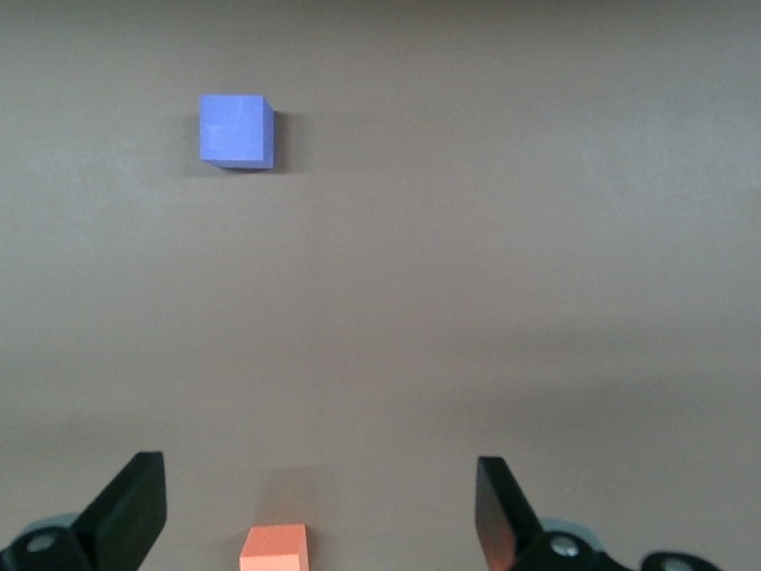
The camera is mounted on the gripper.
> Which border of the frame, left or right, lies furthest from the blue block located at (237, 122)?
right
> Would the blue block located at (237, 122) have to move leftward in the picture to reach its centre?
no
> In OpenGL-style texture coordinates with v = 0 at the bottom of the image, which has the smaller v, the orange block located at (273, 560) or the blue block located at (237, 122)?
the orange block
